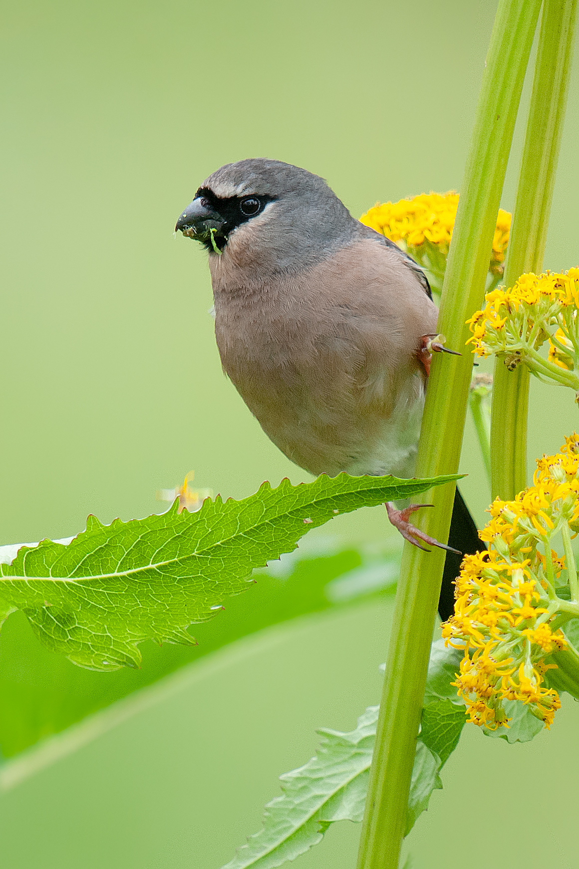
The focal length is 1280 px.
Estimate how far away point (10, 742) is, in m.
0.282
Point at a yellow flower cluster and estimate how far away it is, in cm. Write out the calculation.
Position in the image: (432, 228)
Edge pixels: (362, 215), (506, 244)
Size in pixels = sqrt((506 - 362)^2 + (244 - 215)^2) = 147 px
Real size: about 3.6 cm
Depth = focal length * real size / size in pixels = 1280 * 3.6 / 147 = 31.3 cm
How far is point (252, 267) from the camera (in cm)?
36.7
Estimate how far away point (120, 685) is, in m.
0.291
